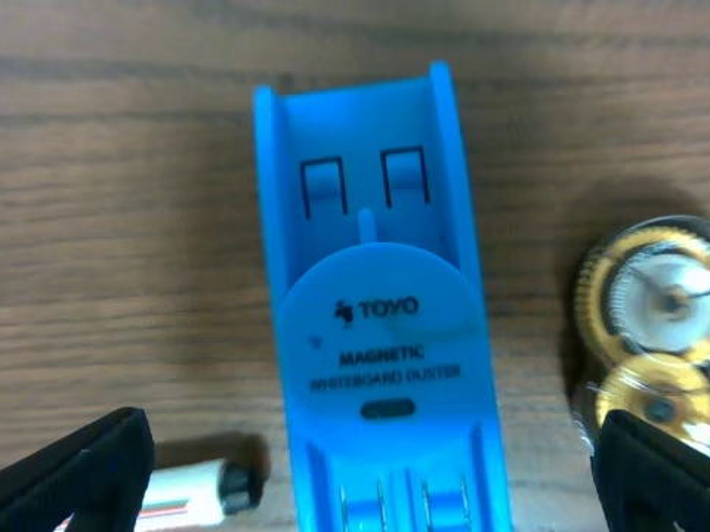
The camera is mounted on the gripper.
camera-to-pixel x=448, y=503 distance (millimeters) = 118
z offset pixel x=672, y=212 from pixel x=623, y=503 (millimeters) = 51
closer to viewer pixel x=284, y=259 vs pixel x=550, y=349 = pixel x=284, y=259
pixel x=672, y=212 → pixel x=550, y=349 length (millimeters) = 53
